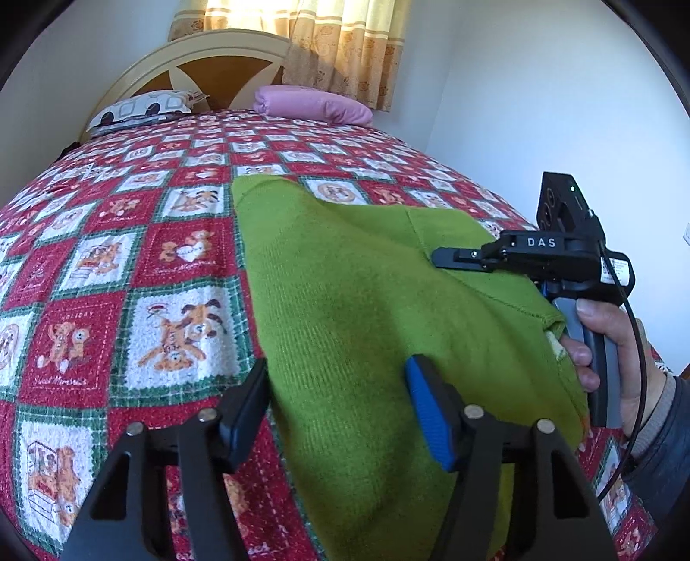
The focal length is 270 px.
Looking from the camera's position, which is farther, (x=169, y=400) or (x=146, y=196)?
(x=146, y=196)

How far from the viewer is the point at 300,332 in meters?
0.12

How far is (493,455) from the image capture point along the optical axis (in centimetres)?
5.2

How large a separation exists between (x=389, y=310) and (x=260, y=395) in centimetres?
7.6

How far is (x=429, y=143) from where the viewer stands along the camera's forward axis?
1861 millimetres

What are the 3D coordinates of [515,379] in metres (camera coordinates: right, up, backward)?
(0.100, -0.048, -0.118)

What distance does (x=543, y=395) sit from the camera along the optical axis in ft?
0.38

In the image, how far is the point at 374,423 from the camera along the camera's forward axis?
0.299 feet

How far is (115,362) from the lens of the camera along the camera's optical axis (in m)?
0.11

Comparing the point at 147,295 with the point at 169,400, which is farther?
the point at 147,295

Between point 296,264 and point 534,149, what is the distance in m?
1.73

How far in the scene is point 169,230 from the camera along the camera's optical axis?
0.21 meters

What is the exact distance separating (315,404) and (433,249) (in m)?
0.17

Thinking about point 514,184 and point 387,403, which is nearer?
point 387,403

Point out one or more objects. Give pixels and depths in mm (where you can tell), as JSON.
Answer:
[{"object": "pink pillow", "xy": [311, 103], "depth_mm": 945}, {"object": "green knitted garment", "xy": [367, 302], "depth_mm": 133}, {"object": "cream headboard", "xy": [215, 56]}, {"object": "patterned pillow", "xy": [142, 108]}]

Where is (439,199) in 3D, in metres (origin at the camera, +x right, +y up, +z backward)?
(0.188, 0.173, -0.436)

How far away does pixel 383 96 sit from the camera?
141.4 cm

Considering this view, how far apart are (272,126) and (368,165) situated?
498mm
